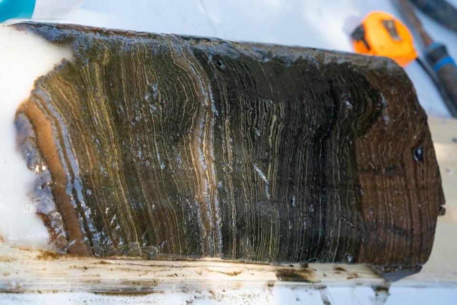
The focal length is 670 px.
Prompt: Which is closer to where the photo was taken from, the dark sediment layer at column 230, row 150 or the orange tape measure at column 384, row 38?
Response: From the camera's viewpoint, the closer of the dark sediment layer at column 230, row 150 and the orange tape measure at column 384, row 38 is the dark sediment layer.

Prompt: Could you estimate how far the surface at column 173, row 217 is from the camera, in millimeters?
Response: Relative to the camera, the surface at column 173, row 217 sits at a depth of 476 mm.

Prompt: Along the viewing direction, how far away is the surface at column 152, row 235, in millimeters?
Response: The surface at column 152, row 235 has a depth from the camera of 473 mm.

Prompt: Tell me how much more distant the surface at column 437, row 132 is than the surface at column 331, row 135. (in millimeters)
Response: The depth gap between the surface at column 331, row 135 and the farther surface at column 437, row 132 is 136 mm.

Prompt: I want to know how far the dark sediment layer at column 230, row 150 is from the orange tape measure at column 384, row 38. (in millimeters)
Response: The dark sediment layer at column 230, row 150 and the orange tape measure at column 384, row 38 sit about 283 mm from each other.

